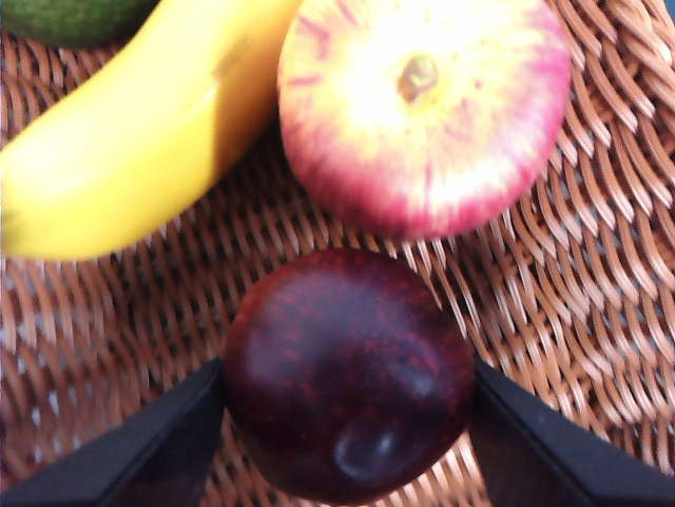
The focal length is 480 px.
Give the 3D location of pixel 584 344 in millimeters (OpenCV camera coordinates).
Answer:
(75, 29, 152)

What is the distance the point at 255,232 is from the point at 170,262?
29 mm

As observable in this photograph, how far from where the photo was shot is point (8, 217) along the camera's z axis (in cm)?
9.2

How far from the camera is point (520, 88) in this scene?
96mm

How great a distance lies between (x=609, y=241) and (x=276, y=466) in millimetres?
105

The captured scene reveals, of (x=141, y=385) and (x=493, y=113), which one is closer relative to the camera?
(x=493, y=113)

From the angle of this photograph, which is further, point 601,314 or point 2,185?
point 601,314

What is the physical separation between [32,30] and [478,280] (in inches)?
6.02

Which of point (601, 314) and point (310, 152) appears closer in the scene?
point (310, 152)

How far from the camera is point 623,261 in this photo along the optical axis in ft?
0.434

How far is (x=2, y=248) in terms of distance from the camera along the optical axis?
9.7 centimetres

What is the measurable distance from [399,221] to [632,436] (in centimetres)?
10.8

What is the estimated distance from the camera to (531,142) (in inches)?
3.85

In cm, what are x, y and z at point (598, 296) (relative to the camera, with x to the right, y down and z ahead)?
(7.5, 1.2, 14.2)

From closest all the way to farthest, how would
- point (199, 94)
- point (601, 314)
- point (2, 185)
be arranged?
point (2, 185) → point (199, 94) → point (601, 314)

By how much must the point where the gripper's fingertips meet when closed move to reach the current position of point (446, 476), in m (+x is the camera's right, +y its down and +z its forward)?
(0.031, 0.042, 0.031)

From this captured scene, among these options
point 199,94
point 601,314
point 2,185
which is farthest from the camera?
point 601,314

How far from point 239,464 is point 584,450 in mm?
109

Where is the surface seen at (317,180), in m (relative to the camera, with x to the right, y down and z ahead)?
(-0.006, -0.017, 0.110)

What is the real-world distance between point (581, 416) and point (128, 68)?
0.166 meters

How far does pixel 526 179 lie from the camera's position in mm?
102

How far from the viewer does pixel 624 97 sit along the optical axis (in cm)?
12.1

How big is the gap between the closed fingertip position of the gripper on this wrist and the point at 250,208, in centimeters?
6.7

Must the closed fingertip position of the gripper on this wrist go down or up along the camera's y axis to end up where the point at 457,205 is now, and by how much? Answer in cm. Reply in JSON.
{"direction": "up", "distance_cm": 4.0}

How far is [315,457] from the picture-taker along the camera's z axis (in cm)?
9.0

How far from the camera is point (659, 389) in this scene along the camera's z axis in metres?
0.136

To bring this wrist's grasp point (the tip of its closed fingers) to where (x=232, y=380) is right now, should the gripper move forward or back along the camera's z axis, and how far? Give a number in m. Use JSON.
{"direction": "back", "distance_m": 0.022}
